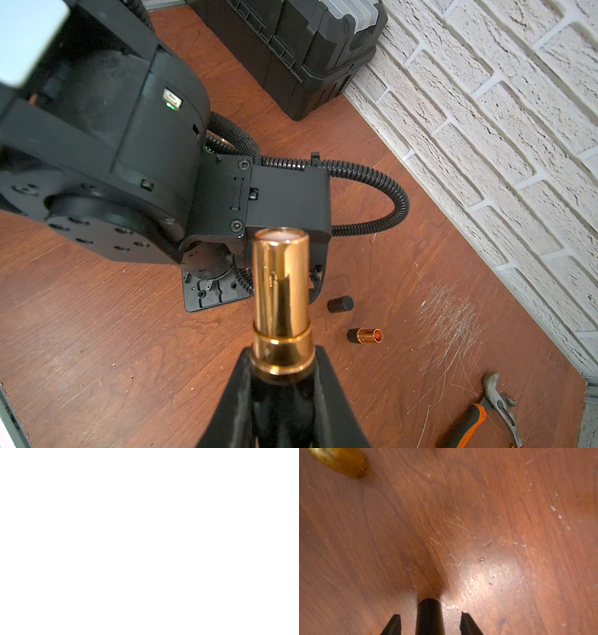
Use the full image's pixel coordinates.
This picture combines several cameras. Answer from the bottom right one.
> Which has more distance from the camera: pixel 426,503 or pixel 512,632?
That would be pixel 512,632.
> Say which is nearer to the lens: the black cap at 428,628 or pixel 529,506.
The black cap at 428,628 is closest.
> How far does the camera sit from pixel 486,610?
13.1cm.
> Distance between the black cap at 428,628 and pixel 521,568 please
Around 8.3cm.
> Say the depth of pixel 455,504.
11.1cm.
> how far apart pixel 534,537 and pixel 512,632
I get 7.8cm.
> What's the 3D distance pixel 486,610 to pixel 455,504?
The distance is about 8.6cm.
